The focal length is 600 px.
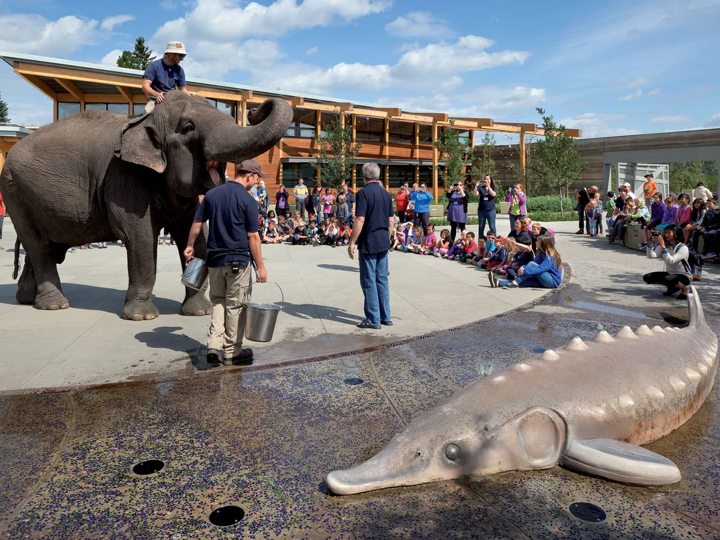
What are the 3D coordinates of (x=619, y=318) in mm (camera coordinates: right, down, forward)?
(3197, 600, 7394)

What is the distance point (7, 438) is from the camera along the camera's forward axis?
385cm

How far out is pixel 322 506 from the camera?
2.97 metres

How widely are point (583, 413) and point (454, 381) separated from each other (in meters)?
1.64

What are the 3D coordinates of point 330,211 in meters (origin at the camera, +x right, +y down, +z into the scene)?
(-0.95, -1.91, 19.50)

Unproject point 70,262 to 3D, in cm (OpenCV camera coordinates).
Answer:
(-619, -16, 1278)

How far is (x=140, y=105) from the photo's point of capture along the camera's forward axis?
97.9ft

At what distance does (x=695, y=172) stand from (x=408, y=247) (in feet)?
148

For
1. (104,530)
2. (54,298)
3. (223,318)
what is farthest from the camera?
(54,298)

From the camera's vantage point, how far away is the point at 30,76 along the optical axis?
26.2m

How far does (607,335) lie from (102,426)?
350 cm

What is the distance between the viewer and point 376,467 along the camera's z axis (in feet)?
10.0

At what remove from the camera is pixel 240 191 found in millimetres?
5361

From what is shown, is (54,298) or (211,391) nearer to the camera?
(211,391)

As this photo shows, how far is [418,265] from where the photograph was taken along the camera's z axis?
12354mm

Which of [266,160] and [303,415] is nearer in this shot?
[303,415]

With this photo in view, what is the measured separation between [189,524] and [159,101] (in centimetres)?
542

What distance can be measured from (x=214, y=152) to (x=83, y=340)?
2.42 meters

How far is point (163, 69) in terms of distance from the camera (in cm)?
745

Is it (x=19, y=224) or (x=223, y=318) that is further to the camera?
(x=19, y=224)

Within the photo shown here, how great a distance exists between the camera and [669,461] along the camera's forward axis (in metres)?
3.15

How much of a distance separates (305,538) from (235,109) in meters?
30.1

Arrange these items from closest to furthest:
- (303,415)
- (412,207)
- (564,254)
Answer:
(303,415), (564,254), (412,207)
